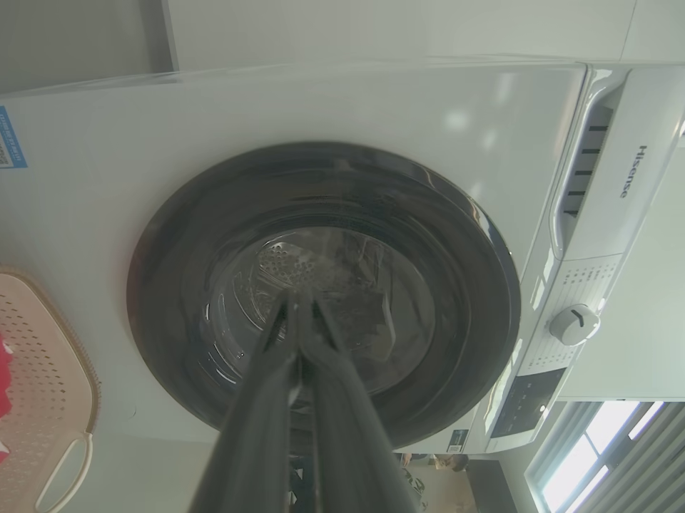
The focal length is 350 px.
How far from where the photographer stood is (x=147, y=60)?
942 mm

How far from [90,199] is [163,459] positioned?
36.89 inches

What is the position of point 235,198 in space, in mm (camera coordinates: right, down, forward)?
(-114, -62, 371)

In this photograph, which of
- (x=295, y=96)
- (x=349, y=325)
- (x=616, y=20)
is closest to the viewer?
(x=295, y=96)

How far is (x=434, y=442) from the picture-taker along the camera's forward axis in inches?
23.61

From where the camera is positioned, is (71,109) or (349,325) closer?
(71,109)

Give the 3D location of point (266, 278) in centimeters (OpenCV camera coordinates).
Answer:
(-10.3, 3.0, 47.2)

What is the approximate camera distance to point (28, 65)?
1.790 ft

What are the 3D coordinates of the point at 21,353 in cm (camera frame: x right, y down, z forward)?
(-46.3, 13.9, 44.9)

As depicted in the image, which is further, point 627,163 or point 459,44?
point 459,44

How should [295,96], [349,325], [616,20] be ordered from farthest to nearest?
[616,20] → [349,325] → [295,96]

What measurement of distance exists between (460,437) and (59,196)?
0.700 m

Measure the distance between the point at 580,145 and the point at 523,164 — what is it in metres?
0.059

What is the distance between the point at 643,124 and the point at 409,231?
251 mm

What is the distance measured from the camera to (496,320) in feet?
1.387

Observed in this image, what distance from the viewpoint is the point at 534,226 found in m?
0.419

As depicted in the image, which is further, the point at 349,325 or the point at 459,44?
the point at 459,44

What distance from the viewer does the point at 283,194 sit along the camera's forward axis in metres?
0.374

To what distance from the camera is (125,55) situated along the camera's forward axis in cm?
83.7

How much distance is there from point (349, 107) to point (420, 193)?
110mm

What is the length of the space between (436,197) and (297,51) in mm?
773

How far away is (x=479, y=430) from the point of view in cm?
59.8

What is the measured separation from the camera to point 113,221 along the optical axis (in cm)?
41.4
